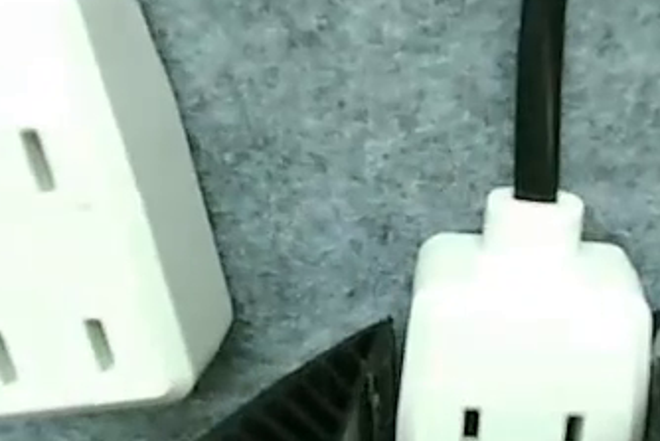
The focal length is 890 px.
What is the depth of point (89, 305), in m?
0.093
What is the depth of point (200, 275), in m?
0.105
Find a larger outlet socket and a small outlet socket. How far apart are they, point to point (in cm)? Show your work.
Larger outlet socket: at (30, 186), depth ≈ 8.8 cm
Small outlet socket: at (520, 424), depth ≈ 10.4 cm
Gap in the image plane ≈ 5.6 cm
Depth gap = 10.4 - 8.8 = 1.6 cm
Total distance = √(gap in the image plane² + depth gap²) = √(5.6² + 1.6²) = 5.8 cm
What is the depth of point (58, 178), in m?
0.088
